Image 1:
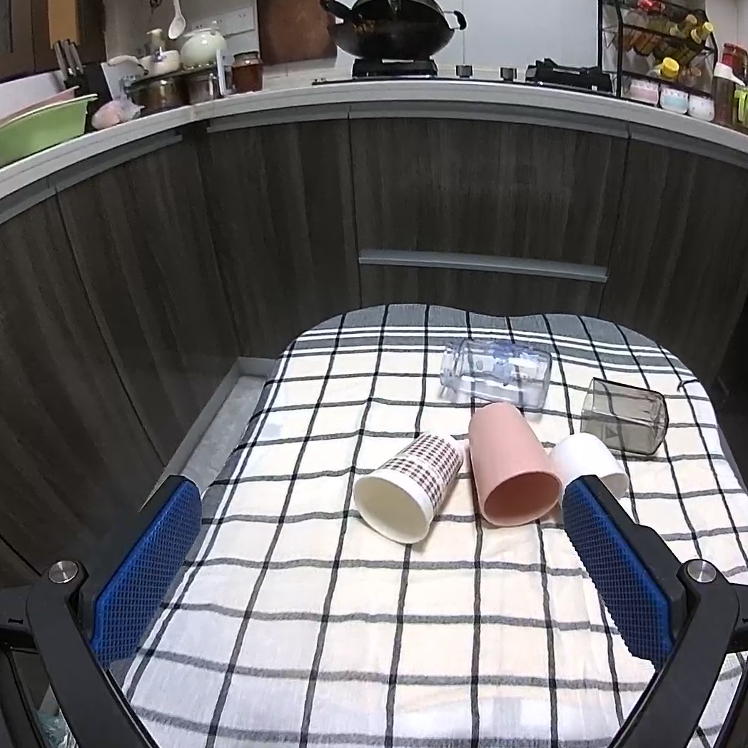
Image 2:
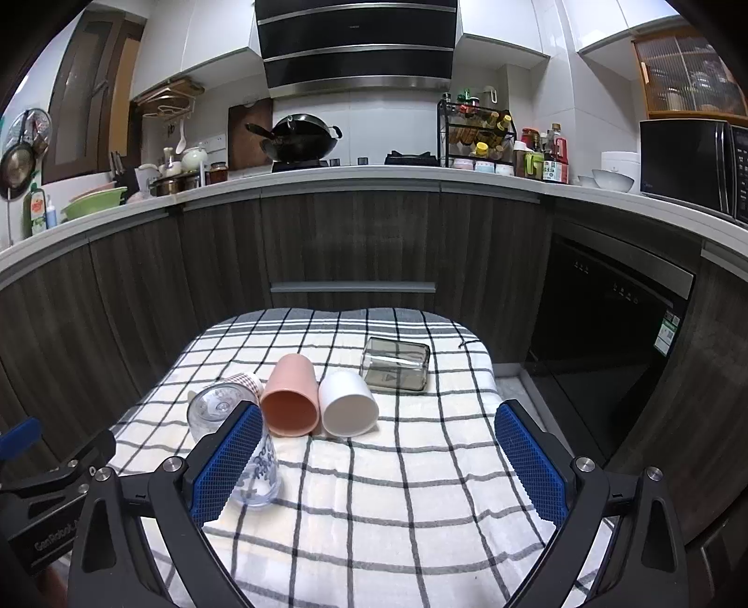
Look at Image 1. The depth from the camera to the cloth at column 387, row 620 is 29.7 cm.
